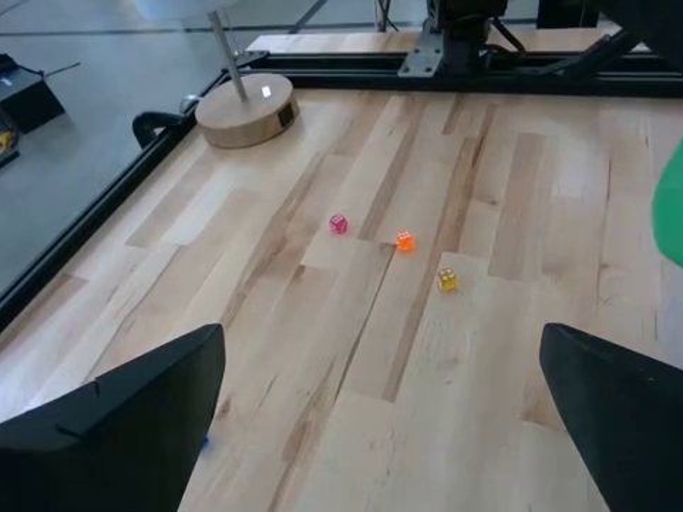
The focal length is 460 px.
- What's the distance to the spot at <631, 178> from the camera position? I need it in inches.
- 17.7in
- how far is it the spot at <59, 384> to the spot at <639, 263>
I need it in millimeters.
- 516mm
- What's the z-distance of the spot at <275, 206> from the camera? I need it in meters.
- 0.521m
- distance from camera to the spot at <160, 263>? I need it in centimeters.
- 49.2cm
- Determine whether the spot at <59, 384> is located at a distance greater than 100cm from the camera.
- no
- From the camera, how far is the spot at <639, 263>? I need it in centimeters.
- 38.3cm
